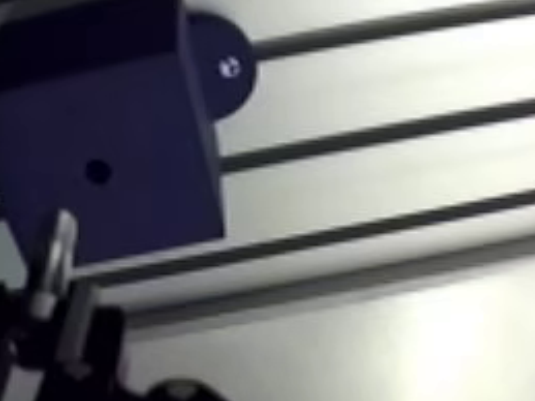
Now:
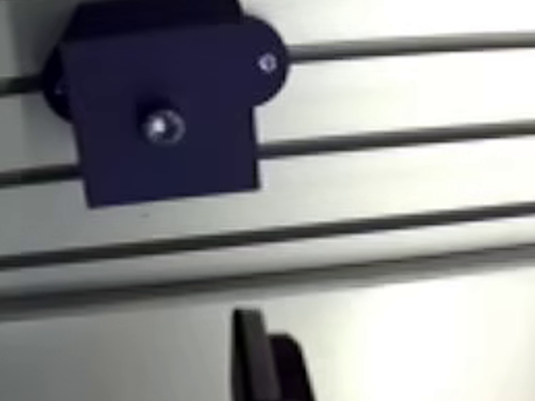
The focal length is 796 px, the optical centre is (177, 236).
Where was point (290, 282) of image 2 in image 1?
[288, 296]
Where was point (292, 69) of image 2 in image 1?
[261, 68]
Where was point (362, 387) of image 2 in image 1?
[381, 394]
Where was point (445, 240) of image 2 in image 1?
[462, 235]
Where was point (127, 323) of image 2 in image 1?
hidden
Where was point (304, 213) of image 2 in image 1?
[295, 224]
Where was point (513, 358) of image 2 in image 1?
out of view
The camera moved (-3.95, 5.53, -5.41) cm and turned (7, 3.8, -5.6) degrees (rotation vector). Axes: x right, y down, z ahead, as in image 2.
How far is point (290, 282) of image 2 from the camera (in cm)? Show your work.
Same point in image 1: (288, 296)
Lens distortion: small
Corrected for the turn = (288, 296) rotated by (-7, -3.8, 5.6) degrees = (225, 402)
Shift in y = 402 - 282 = 120 px
Pixels from centre = 402 - 236 = 166 px
Depth = (focal length * move down - pixels from centre * move ahead) / shift = (796 * 5.53 - 166 * (-5.41)) / 120 = (4401.88 - (-898.06)) / 120 = 5299.94 / 120 = 44.2 cm
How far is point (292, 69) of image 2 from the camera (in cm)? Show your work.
Same point in image 1: (261, 68)
Lens distortion: small
Corrected for the turn = (261, 68) rotated by (-7, -3.8, 5.6) degrees = (218, 174)
Shift in y = 174 - 69 = 105 px
Pixels from centre = 174 - 236 = -62 px
Depth = (focal length * move down - pixels from centre * move ahead) / shift = (796 * 5.53 - (-62) * (-5.41)) / 105 = (4401.88 - 335.42) / 105 = 4066.46 / 105 = 38.7 cm
